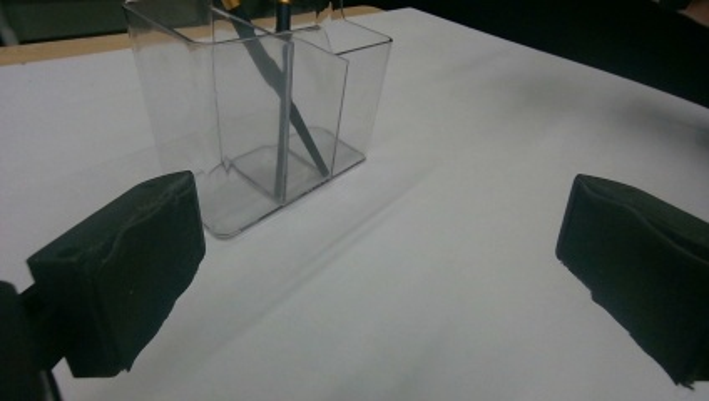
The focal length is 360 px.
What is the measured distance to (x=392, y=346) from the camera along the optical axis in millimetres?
164

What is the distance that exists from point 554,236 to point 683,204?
0.14m

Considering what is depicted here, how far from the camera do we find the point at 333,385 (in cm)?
14.7

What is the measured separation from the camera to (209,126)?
0.15m

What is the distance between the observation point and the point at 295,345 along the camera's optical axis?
158mm

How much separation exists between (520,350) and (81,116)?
12.82 inches

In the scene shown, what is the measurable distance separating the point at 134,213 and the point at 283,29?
17.5 cm

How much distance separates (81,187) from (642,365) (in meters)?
0.31

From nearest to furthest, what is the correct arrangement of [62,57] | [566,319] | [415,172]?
[566,319] → [415,172] → [62,57]

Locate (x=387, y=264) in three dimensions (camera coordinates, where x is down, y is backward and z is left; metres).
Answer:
(0.035, -0.200, -0.018)

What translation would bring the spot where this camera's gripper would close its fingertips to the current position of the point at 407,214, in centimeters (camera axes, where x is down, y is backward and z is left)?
(1.4, -12.7, -2.9)

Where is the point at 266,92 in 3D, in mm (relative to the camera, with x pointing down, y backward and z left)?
(-48, -162, 39)

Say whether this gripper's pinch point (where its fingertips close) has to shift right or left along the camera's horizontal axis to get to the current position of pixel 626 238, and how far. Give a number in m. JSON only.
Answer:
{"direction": "right", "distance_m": 0.045}

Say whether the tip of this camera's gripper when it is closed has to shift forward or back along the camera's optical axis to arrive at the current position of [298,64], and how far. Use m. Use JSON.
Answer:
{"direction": "forward", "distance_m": 0.059}

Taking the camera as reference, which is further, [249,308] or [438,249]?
[438,249]

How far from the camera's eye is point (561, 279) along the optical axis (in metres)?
0.21

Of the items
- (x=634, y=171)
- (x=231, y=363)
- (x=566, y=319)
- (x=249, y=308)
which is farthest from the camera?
(x=634, y=171)

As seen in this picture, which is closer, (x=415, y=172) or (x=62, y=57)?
(x=415, y=172)

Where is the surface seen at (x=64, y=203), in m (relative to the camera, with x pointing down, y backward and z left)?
(0.001, -0.200, 0.161)

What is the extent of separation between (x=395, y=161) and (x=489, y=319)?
139mm

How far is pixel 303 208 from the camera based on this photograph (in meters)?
0.23

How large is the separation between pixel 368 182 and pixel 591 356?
6.25 inches

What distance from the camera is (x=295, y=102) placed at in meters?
0.18

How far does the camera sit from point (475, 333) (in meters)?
0.17

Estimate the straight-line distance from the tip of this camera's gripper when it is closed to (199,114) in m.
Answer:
0.09

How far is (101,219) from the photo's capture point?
63 mm

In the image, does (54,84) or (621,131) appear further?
(621,131)
